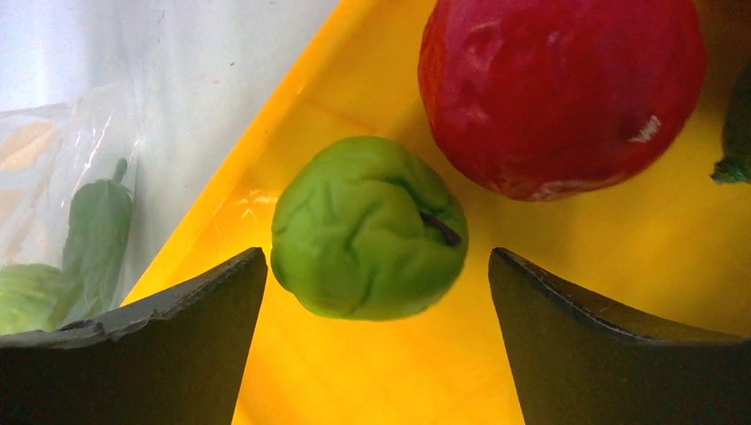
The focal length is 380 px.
The green round fruit sits 0.113 meters from the camera.
Edge to edge, the green round fruit spans 0.062 meters.
Of the two, the red tomato and the yellow tray, the farther is the yellow tray.
